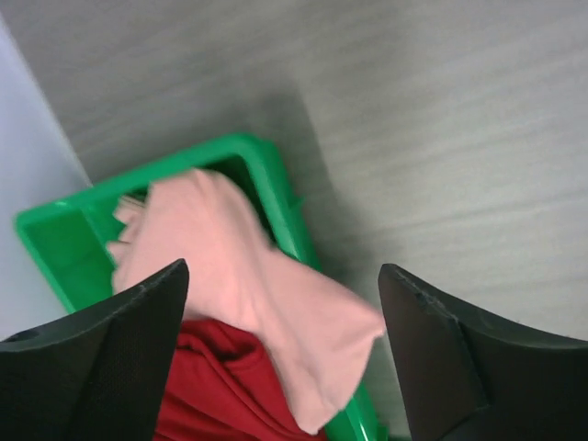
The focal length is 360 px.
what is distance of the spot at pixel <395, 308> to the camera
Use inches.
5.1 in
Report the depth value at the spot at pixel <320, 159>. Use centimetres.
27.0 cm
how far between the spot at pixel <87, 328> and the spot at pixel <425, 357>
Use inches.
3.4 in
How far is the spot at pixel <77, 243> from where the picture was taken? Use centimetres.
34.7 cm
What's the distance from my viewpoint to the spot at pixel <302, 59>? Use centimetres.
24.4 cm
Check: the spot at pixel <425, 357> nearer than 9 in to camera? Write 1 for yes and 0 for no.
1
